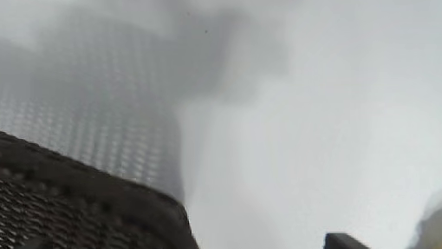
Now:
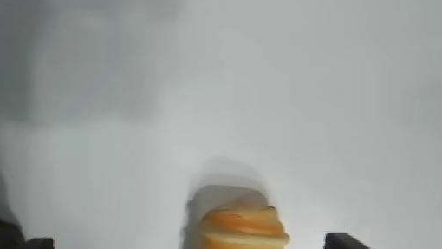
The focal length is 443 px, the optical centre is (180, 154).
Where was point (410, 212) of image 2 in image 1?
out of view
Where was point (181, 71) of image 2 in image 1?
out of view
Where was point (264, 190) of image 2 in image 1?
out of view
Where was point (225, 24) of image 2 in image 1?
out of view
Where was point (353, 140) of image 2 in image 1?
out of view
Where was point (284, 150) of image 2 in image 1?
out of view
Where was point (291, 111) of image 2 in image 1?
out of view
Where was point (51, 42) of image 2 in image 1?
[319, 23]
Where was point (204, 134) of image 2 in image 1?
out of view
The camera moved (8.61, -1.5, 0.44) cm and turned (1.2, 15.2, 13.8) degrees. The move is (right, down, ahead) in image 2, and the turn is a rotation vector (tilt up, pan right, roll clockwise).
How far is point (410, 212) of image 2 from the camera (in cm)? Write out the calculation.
In image 1: out of view, so can't triangulate
Depth by eye: about 33.5 cm
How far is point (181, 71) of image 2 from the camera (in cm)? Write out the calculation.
In image 1: out of view, so can't triangulate
Depth by eye: about 33.9 cm
